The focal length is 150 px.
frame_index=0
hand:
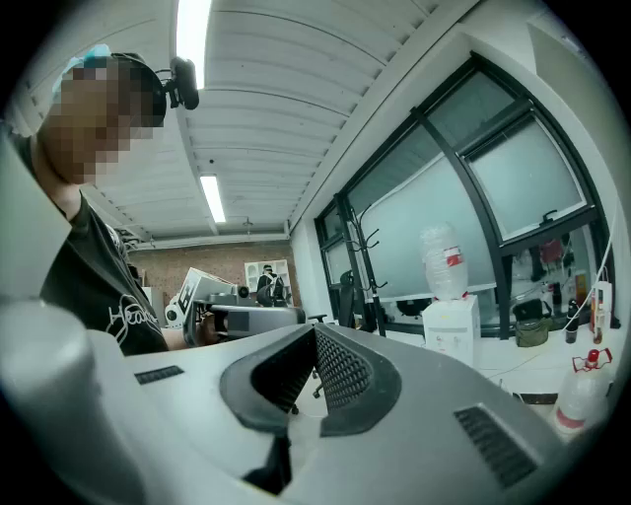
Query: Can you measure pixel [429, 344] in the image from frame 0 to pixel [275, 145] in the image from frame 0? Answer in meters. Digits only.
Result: 2.52
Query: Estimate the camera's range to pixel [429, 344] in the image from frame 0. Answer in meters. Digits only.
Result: 0.70
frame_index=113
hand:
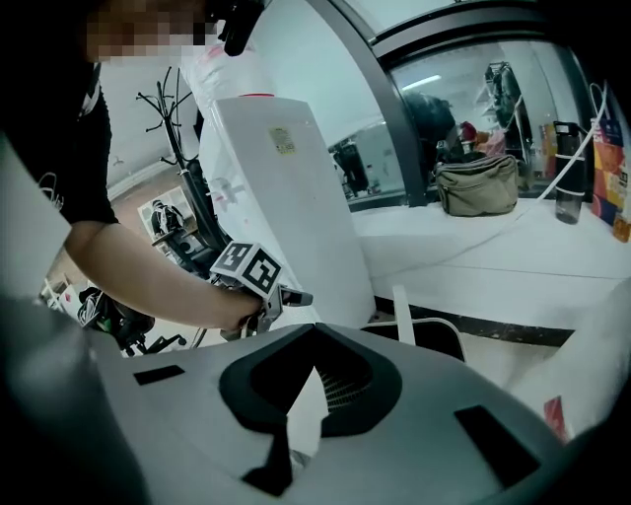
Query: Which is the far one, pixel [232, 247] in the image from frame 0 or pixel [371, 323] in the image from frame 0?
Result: pixel [232, 247] in the image from frame 0
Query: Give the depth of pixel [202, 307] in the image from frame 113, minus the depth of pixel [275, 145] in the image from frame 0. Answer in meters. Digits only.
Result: -1.52
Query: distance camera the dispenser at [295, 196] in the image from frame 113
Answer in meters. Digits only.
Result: 0.32
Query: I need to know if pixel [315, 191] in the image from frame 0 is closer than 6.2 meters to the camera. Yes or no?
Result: Yes
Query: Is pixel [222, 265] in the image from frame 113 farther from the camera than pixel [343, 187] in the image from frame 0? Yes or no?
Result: No
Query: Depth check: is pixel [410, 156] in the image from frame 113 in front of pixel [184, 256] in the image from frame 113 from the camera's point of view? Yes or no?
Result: Yes
